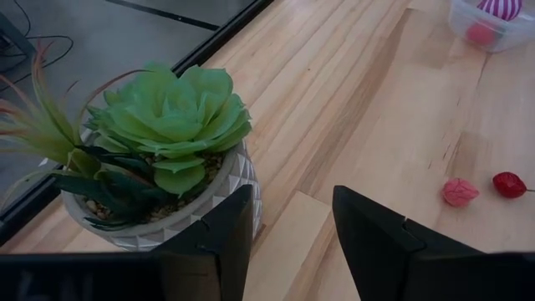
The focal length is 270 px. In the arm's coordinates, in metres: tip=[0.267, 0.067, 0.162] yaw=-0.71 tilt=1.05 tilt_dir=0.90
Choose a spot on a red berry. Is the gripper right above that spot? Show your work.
Red berry: pixel (510, 185)
Where the gripper would land: (294, 296)
Offset right in the picture ≈ 0.214 m
Offset up in the picture ≈ 0.087 m
Picture right, in the arm's axes = (cos(yaw), sin(yaw)) = (cos(-0.71), sin(-0.71)) = (0.758, -0.652)
Picture up, in the arm's axes = (-sin(yaw), cos(yaw)) = (0.652, 0.758)
Move = offset right × picture right + offset up × picture up = 0.214 × (0.758, -0.652) + 0.087 × (0.652, 0.758) = (0.219, -0.074) m
Target = tip + move = (0.267, 0.067) + (0.219, -0.074) = (0.486, -0.007) m
Length of the move = √(0.219² + (-0.074)²) = 0.231 m
Lined up (within 0.02 m)? 0.231 ≥ 0.02, so no
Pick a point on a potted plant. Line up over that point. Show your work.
Potted plant: pixel (159, 164)
Where the gripper would land: (294, 296)
Offset right in the picture ≈ -0.071 m
Offset up in the picture ≈ 0.034 m
Picture right, in the arm's axes = (cos(yaw), sin(yaw)) = (cos(-0.71), sin(-0.71)) = (0.758, -0.652)
Picture up, in the arm's axes = (-sin(yaw), cos(yaw)) = (0.652, 0.758)
Move = offset right × picture right + offset up × picture up = -0.071 × (0.758, -0.652) + 0.034 × (0.652, 0.758) = (-0.032, 0.072) m
Target = tip + move = (0.267, 0.067) + (-0.032, 0.072) = (0.235, 0.139) m
Length of the move = √((-0.032)² + 0.072²) = 0.079 m
Lined up to begin with (within 0.02 m)? 0.079 ≥ 0.02, so no
